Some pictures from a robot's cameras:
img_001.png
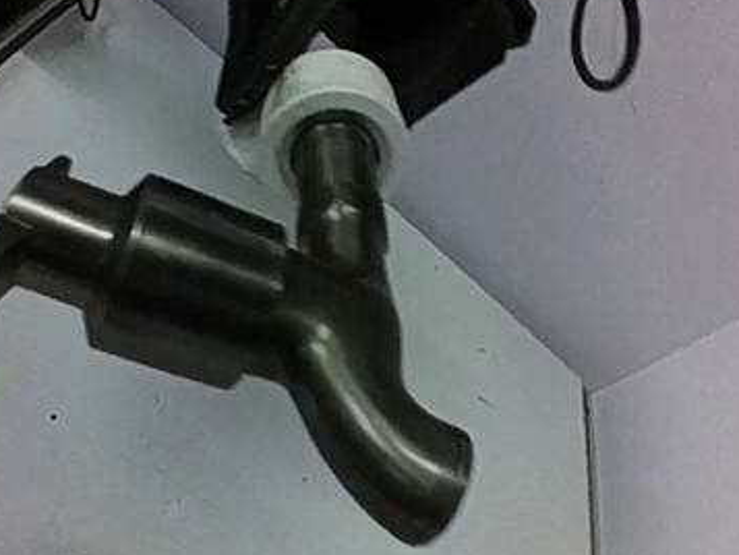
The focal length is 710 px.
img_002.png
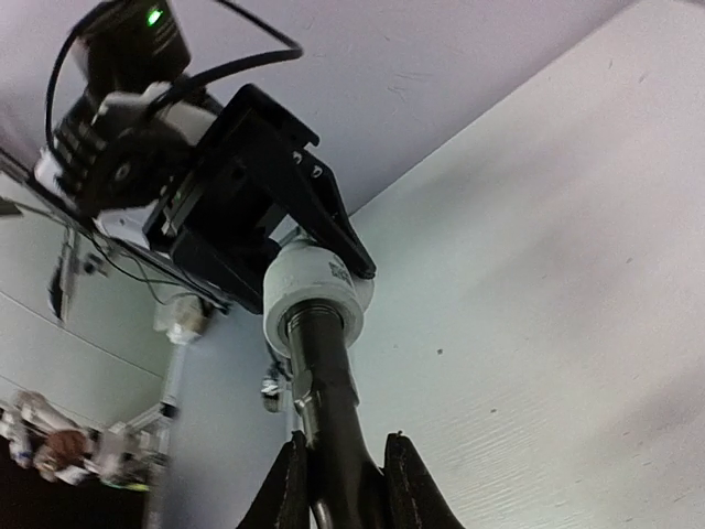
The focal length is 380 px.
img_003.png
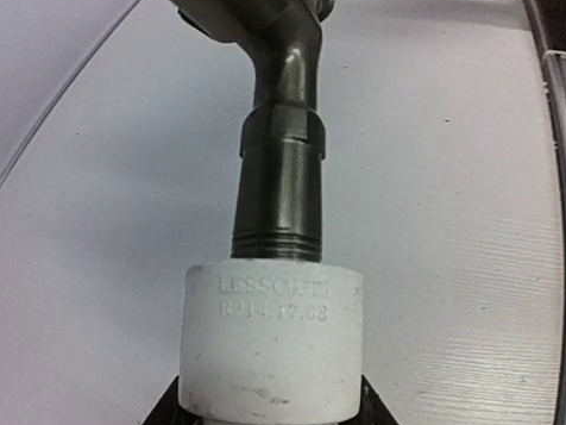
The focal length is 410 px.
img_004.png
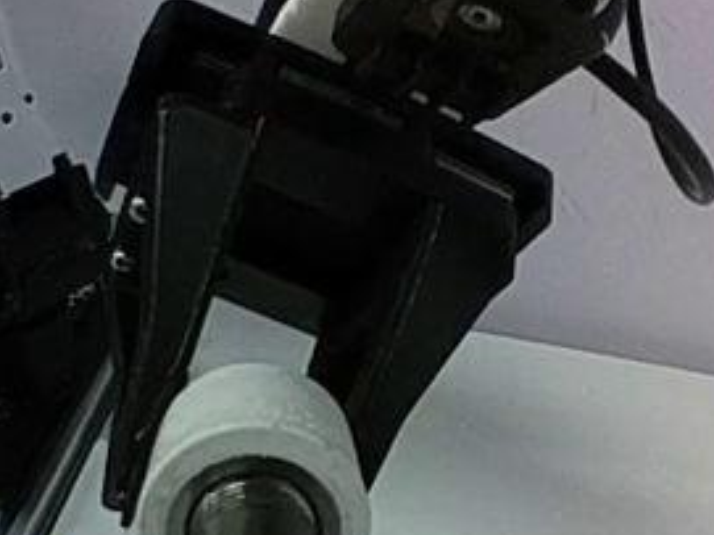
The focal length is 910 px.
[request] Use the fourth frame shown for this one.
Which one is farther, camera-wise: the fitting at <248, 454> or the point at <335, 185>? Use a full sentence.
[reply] Of the fitting at <248, 454> and the point at <335, 185>, the camera is farther from the point at <335, 185>.
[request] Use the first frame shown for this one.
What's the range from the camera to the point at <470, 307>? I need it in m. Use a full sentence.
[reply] Measured from the camera, the point at <470, 307> is 0.744 metres away.
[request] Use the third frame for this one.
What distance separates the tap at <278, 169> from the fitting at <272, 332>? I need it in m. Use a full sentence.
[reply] distance from the tap at <278, 169> to the fitting at <272, 332> is roughly 0.035 metres
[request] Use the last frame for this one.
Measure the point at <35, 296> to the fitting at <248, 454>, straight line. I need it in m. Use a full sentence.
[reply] A straight line from the point at <35, 296> to the fitting at <248, 454> would be 0.361 metres long.
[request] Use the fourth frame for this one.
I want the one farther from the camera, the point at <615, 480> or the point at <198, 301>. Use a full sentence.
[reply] Measured from the camera, the farther of the point at <615, 480> and the point at <198, 301> is the point at <615, 480>.
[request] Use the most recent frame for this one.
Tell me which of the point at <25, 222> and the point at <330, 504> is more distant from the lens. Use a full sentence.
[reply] Comparing how far the point at <25, 222> and the point at <330, 504> are from the camera, the farther is the point at <25, 222>.
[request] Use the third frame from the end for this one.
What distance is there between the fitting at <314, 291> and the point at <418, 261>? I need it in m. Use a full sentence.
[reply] The estimated distance from the point at <418, 261> to the fitting at <314, 291> is 0.356 metres.
